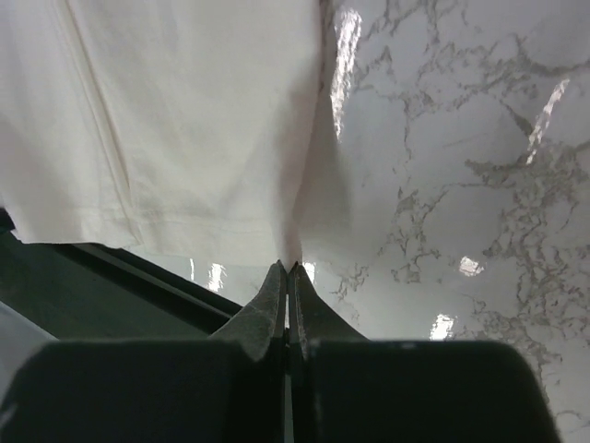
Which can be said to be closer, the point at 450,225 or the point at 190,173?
the point at 450,225

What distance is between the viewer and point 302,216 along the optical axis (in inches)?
6.47

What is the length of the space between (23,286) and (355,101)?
36.2 centimetres

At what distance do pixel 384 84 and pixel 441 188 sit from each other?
0.04m

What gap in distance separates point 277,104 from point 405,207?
2.54 inches

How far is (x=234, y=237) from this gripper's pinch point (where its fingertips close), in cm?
4.7

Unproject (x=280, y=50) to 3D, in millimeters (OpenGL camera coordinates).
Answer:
(-5, 65, -135)

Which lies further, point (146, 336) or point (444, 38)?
point (146, 336)

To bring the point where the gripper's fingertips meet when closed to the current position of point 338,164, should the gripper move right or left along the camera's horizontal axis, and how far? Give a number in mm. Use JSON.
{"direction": "right", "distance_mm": 20}

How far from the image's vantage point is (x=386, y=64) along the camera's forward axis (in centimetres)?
12.3

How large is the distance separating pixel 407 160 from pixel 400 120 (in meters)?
0.01

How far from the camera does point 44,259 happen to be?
30.0 cm

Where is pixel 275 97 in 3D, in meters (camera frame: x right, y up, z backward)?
(-0.007, 0.050, -0.143)

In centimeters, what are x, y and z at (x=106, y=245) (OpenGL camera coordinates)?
(-12.2, -1.5, -23.5)

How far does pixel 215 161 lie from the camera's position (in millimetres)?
171

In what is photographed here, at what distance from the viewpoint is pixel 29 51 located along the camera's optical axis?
203 millimetres

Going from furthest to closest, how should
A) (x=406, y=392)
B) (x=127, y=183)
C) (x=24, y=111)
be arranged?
(x=24, y=111)
(x=127, y=183)
(x=406, y=392)

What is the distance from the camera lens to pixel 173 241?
205 millimetres

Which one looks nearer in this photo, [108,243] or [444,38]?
[444,38]

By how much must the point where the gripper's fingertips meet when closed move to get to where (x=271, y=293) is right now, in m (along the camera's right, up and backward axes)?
(-0.005, -0.001, 0.040)

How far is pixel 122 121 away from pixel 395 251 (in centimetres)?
15.4

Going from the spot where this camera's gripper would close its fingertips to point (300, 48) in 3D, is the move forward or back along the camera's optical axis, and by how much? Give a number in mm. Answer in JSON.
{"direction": "back", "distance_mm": 18}

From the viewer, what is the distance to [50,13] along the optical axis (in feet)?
0.60

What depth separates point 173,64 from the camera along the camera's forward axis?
0.532ft

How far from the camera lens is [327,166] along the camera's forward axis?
0.15 m

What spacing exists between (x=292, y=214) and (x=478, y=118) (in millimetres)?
83

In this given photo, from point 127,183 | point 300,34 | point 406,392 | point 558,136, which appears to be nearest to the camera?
point 406,392
